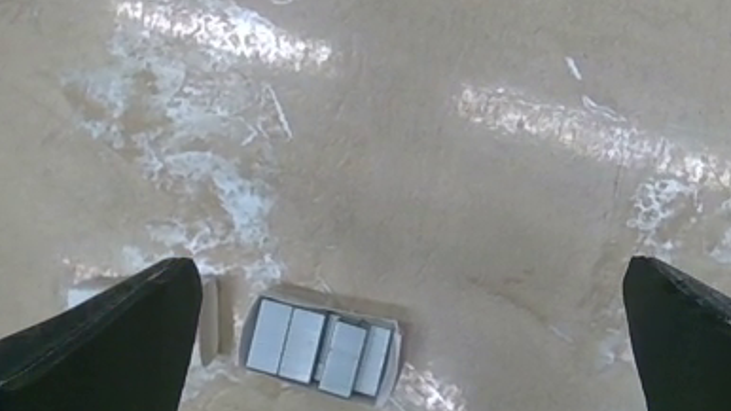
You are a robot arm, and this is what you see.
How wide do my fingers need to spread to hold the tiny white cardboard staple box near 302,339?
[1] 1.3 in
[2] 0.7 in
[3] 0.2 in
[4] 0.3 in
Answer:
1
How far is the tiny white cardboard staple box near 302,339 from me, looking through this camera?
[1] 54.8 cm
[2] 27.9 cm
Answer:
2
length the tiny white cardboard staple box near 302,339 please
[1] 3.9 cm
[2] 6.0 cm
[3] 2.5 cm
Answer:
2
